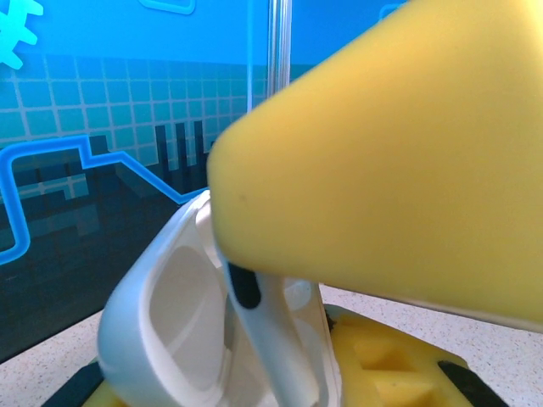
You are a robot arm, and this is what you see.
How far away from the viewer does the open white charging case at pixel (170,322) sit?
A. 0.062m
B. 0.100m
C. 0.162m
A
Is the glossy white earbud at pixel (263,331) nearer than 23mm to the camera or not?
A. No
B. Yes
A
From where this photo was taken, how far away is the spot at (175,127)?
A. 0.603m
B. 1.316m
A
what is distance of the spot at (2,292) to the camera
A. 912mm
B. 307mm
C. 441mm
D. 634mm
C
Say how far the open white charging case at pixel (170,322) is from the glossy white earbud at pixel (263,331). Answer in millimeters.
19mm.
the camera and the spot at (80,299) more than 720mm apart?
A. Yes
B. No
B
